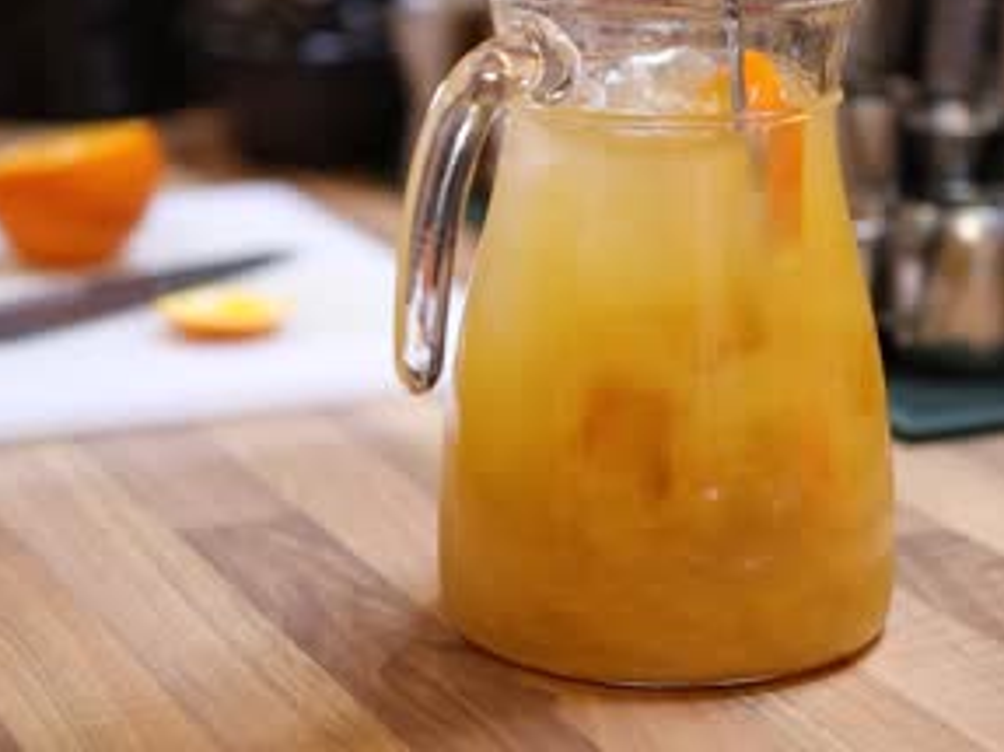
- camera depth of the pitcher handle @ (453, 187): 122 cm
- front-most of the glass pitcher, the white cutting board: The glass pitcher
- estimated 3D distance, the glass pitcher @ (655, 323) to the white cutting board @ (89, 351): 40 cm
